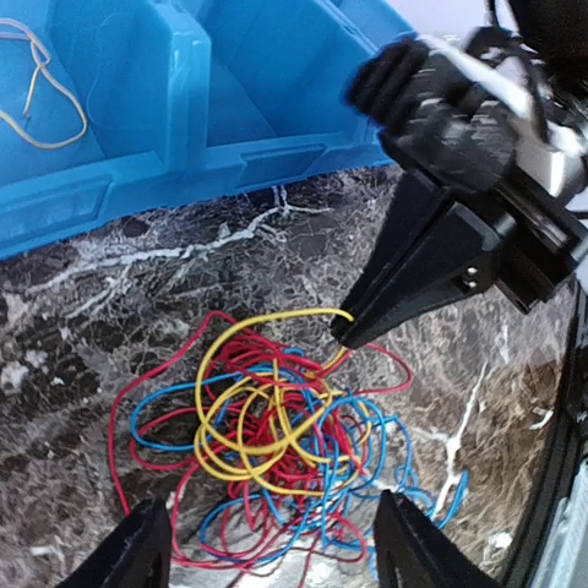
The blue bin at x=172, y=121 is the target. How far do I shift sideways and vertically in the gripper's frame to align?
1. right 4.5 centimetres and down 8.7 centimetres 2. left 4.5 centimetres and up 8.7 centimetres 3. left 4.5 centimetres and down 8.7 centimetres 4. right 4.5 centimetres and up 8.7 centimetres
2. left 4.5 centimetres and up 8.7 centimetres
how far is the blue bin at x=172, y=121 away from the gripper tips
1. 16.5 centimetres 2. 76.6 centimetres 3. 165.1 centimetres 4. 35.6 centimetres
1. 16.5 centimetres
